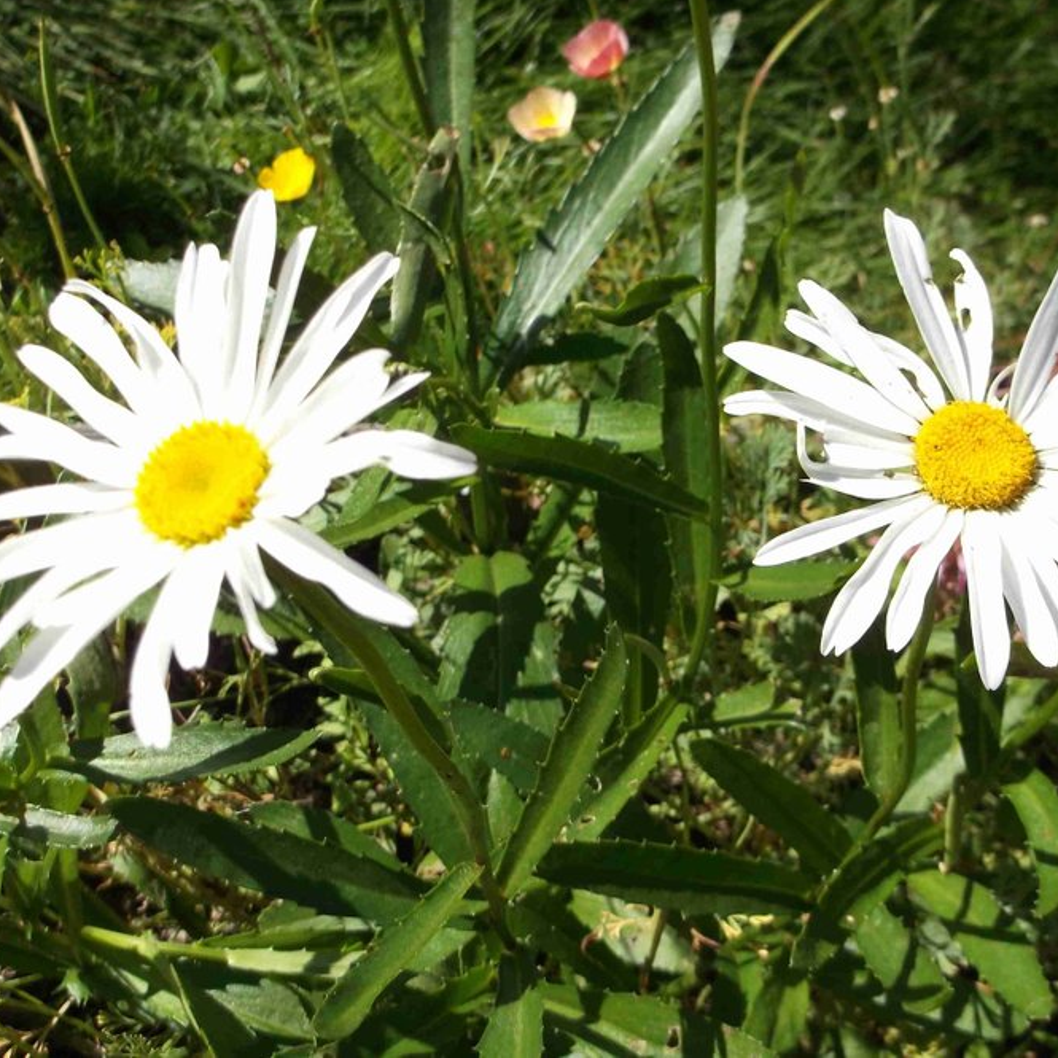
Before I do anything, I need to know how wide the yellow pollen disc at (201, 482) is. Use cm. It measures about 2.1 centimeters.
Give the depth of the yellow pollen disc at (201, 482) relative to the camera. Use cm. Close to 32.1 centimeters.
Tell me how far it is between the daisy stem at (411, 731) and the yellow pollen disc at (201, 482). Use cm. Roughly 5.1 centimeters.
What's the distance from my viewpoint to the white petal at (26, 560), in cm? It's about 31.8 centimeters away.
